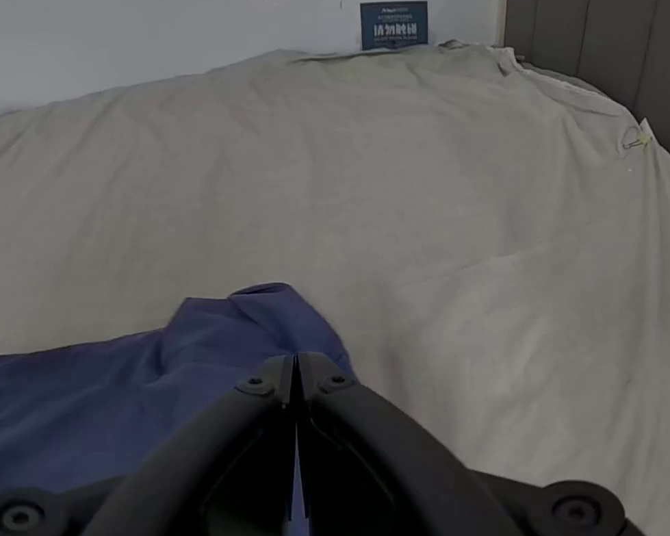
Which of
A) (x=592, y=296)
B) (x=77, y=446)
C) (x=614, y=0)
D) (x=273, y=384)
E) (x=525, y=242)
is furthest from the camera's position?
(x=614, y=0)

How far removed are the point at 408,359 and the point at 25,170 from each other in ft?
2.137

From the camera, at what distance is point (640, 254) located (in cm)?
31.7

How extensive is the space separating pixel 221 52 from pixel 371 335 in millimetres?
854

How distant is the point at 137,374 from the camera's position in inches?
10.65

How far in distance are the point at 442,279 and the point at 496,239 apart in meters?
0.075

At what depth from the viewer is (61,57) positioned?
2.493 ft

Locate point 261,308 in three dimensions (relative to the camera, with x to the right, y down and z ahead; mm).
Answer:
(-51, 29, 271)

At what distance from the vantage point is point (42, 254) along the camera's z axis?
1.200ft

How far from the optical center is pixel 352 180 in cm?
43.3

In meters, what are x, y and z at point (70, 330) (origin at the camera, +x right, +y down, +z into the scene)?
(-0.237, 0.068, 0.301)

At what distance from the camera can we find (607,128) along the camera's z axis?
454mm

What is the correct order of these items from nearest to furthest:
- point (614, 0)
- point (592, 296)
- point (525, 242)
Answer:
point (592, 296)
point (525, 242)
point (614, 0)

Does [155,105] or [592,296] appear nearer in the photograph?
[592,296]

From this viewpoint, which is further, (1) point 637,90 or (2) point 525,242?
(1) point 637,90

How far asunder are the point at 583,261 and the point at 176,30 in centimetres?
96.5

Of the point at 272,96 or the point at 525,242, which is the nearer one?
the point at 525,242

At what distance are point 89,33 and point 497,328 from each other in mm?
1080

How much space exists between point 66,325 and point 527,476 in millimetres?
390

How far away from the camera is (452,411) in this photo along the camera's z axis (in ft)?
0.849

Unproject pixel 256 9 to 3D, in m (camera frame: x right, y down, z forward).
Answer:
(-0.184, -0.614, 0.774)

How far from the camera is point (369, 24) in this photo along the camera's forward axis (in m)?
0.834

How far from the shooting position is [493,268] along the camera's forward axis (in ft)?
1.092
